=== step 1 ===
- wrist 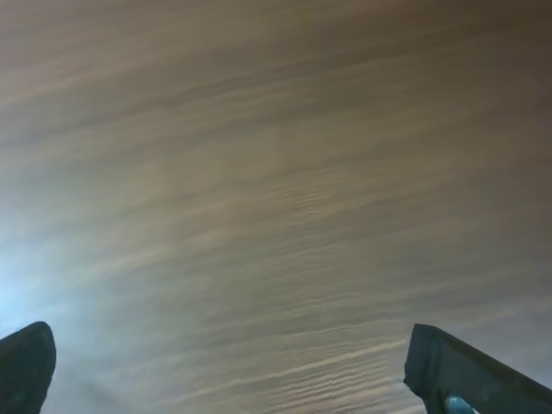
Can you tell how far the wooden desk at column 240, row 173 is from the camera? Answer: About 0.357 metres.
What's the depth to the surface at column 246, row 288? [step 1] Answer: About 0.332 metres.
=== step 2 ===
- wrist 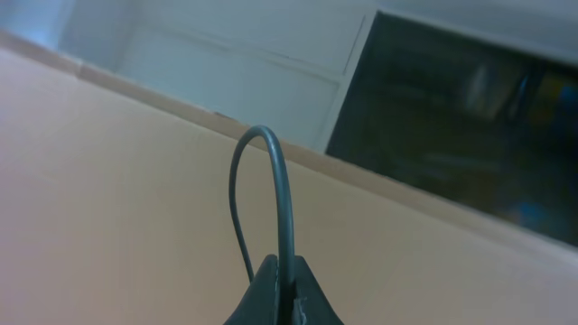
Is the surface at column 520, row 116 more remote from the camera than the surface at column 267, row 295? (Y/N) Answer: Y.
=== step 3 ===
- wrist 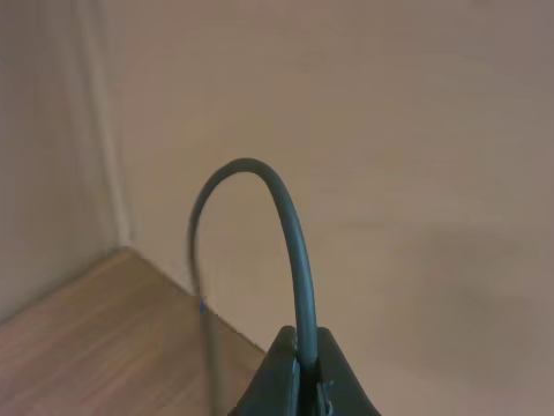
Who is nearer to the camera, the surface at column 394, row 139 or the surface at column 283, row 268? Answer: The surface at column 394, row 139.
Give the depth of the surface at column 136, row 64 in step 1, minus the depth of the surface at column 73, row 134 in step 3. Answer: -0.131 metres.
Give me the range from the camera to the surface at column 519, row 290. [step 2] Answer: About 0.455 metres.
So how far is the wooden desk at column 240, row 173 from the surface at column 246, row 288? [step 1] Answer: About 0.108 metres.
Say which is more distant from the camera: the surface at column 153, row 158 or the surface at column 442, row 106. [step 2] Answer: The surface at column 442, row 106.
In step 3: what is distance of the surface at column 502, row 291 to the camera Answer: About 0.275 metres.
